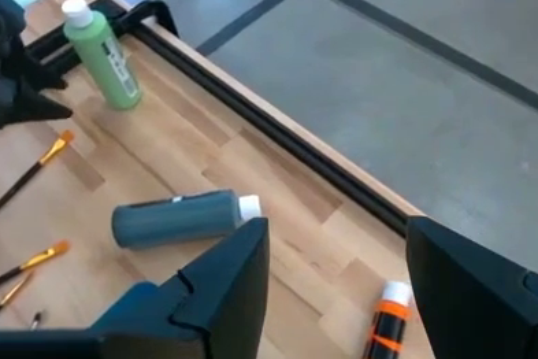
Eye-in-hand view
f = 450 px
For the orange bottle near (x=382, y=351) to end up at the white cap near (x=75, y=7), does it shift right or left?

Left.

In the picture, is the white cap near (x=75, y=7) further left or further right than the grey-blue bottle near (x=203, y=215)?

Left.

Which direction, right or left, would a robot push the grey-blue bottle near (x=203, y=215) to get it to the green bottle near (x=91, y=36)?

Left.

Is a finger opening of 6.4 cm wide enough for the grey-blue bottle near (x=203, y=215)?

Yes.

Is the green bottle near (x=91, y=36) too wide for fingers limited to a 2 cm opening?

Yes.

with the grey-blue bottle near (x=203, y=215) as reference, is the white cap near (x=75, y=7) up or down in the image

Up.

With respect to the grey-blue bottle near (x=203, y=215), does the orange bottle near (x=382, y=351) appear down or up in the frame?

Down.

